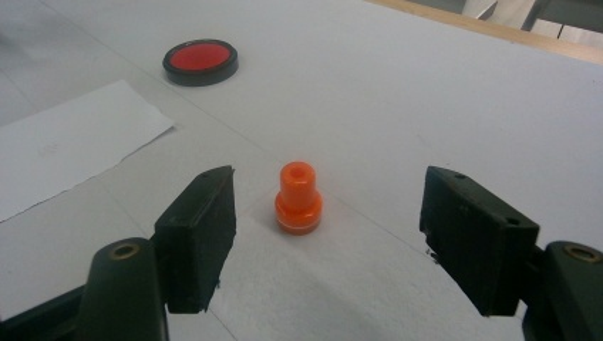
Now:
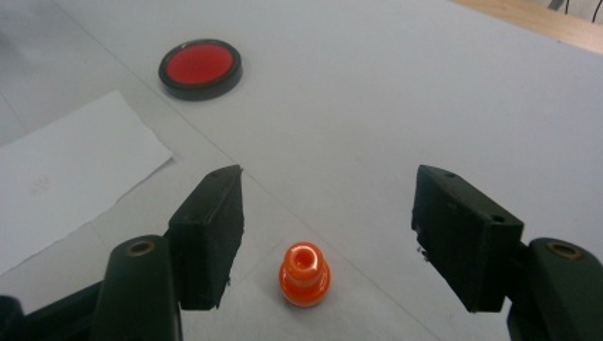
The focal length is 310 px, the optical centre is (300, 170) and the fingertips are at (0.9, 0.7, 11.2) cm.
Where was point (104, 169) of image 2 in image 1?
[110, 137]
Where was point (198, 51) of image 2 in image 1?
[199, 47]
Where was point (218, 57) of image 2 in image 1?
[216, 51]
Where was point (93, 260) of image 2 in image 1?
[98, 209]
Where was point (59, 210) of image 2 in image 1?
[66, 169]
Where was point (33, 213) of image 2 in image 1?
[41, 171]
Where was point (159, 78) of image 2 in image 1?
[163, 67]
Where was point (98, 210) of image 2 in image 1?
[104, 168]
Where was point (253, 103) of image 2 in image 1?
[249, 87]
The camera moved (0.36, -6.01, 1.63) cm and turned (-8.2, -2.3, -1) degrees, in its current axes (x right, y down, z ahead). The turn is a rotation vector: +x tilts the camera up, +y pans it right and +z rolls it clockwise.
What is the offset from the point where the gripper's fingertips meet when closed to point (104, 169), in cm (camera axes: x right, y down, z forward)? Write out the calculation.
Match in image 1: (110, 137)
Lens distortion: small
With the camera's turn undone = (110, 137) rotated by (8.2, 2.3, 1) degrees = (123, 89)
Disparity in y = 89 − 169 = -80 px
Pixels from centre = 89 − 170 = -81 px
Depth = (focal length × move down − pixels from centre × move ahead) ÷ disparity = (310 × (-6.01) − (-81) × 1.63) ÷ (-80) = (-1863.1 − (-132.03)) ÷ (-80) = -1731.07 ÷ (-80) = 21.6 cm
Right of the camera ≈ -13.8 cm
Down from the camera ≈ 0.0 cm
Offset = (right, down, depth) − fingertips = (-13.8, 0.0, 21.6) − (0.9, 0.7, 11.2) = (-14.7, -0.7, 10.4) cm
Between the fingers? no
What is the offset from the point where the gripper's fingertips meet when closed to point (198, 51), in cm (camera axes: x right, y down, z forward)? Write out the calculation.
Match in image 1: (199, 47)
Lens distortion: small
With the camera's turn undone = (199, 47) rotated by (8.2, 2.3, 1) degrees = (209, -8)
Disparity in y = -8 − 51 = -59 px
Pixels from centre = -8 − 170 = -178 px
Depth = (focal length × move down − pixels from centre × move ahead) ÷ disparity = (310 × (-6.01) − (-178) × 1.63) ÷ (-59) = (-1863.1 − (-290.14)) ÷ (-59) = -1572.96 ÷ (-59) = 26.7 cm
Right of the camera = (x − centre x) × depth ÷ focal length = (198 − 300) × 26.7 ÷ 310 = -8.8 cm
Down from the camera = (y − centre y) × depth ÷ focal length = (51 − 170) × 26.7 ÷ 310 = -10.2 cm
Offset = (right, down, depth) − fingertips = (-8.8, -10.2, 26.7) − (0.9, 0.7, 11.2) = (-9.7, -10.9, 15.5) cm
Between the fingers? no
